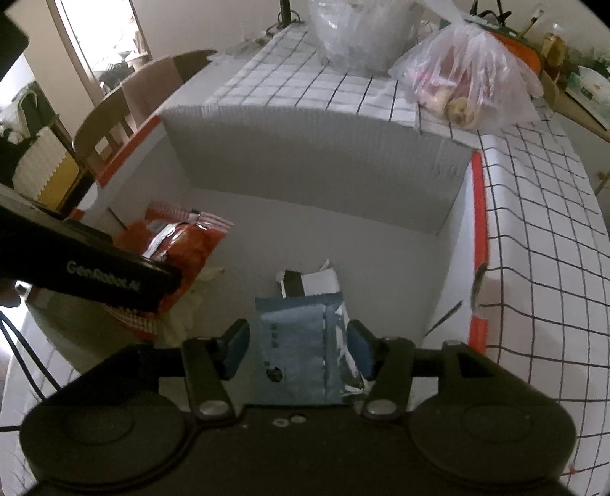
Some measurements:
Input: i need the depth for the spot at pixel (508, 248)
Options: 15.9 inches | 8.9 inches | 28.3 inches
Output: 8.9 inches
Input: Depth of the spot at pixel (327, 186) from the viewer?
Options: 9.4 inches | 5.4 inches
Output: 9.4 inches
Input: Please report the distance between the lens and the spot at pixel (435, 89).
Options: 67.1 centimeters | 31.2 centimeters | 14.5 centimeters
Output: 31.2 centimeters
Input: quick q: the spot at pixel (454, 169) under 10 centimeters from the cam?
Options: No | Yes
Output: No
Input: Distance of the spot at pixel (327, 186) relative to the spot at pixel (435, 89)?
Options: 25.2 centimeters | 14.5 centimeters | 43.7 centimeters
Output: 25.2 centimeters
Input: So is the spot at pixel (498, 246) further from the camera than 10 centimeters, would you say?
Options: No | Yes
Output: Yes
